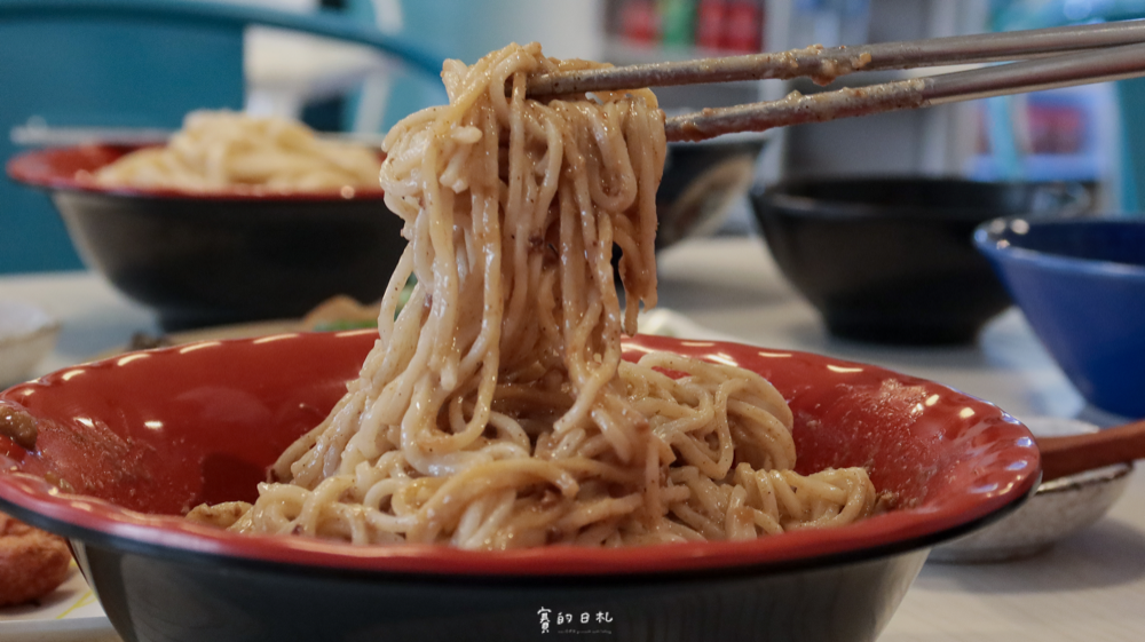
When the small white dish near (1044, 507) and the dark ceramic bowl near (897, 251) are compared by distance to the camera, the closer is the small white dish.
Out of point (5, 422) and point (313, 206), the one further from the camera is point (313, 206).
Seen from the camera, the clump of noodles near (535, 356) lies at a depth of 0.388 meters.
